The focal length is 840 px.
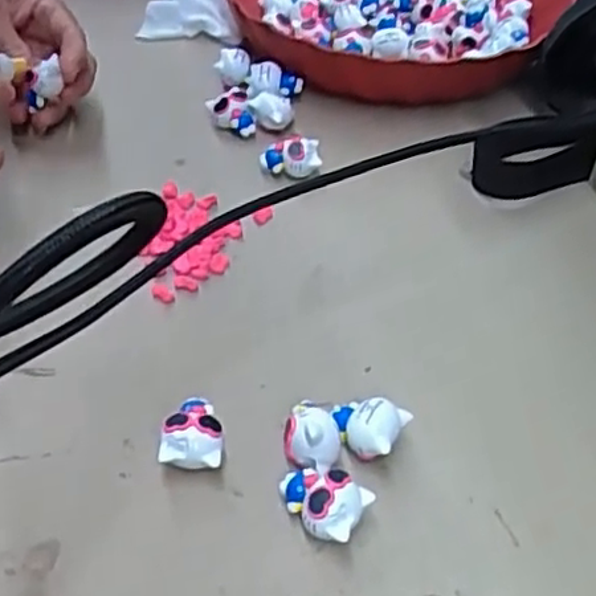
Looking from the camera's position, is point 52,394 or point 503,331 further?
point 503,331

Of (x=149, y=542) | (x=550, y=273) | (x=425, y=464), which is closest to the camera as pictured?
(x=149, y=542)

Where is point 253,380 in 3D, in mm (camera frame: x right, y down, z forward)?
(-20, 37, 378)

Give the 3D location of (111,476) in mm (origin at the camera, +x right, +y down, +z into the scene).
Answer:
(-76, 73, 343)

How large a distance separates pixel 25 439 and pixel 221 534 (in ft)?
0.31

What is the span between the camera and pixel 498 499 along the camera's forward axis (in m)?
0.35

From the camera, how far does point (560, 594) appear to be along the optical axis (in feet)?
1.06

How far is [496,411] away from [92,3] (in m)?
0.46

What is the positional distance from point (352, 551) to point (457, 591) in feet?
0.13

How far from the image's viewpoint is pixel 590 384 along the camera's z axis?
0.40 meters

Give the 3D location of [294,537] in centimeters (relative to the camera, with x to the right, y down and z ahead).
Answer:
(-0.1, 9.3, 32.9)

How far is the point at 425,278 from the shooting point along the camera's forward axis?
43.3cm

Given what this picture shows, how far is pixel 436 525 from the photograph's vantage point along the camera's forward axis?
0.34 meters

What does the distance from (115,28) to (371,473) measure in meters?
0.42

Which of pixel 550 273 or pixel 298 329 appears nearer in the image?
pixel 298 329

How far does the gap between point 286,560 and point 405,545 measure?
0.05 meters

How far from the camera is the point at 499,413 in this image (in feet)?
1.25

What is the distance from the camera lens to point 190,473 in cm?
34.4

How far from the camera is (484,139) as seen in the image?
49.1cm

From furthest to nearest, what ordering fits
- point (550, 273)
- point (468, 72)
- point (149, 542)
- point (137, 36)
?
point (137, 36), point (468, 72), point (550, 273), point (149, 542)

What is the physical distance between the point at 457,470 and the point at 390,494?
3.3cm

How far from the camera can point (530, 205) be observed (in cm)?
49.3

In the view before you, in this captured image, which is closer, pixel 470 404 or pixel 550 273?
pixel 470 404
